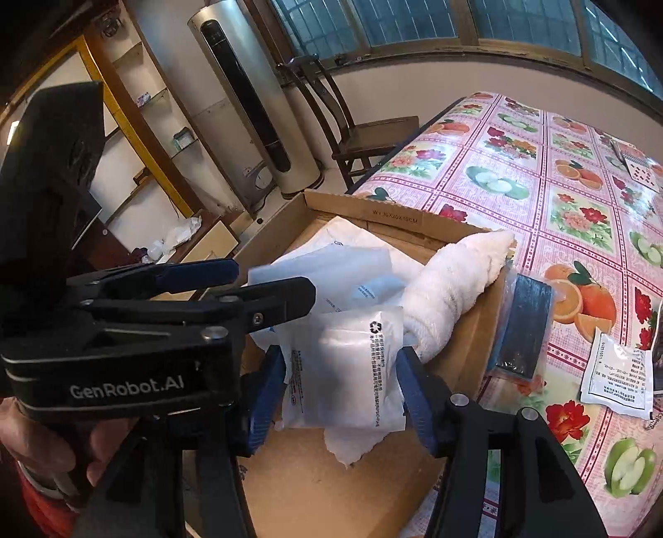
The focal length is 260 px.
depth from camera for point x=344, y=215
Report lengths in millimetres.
245
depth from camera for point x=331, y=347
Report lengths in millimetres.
125
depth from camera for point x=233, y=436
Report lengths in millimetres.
62
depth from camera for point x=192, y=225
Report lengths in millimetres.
1452
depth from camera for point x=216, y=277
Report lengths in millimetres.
161
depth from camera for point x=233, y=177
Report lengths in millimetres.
1772
